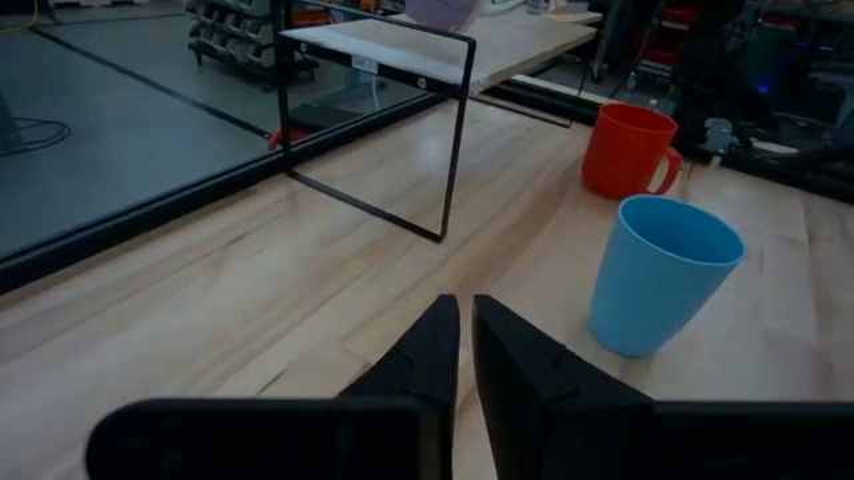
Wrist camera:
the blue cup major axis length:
11.3 cm
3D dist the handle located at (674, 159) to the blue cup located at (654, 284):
24.4 cm
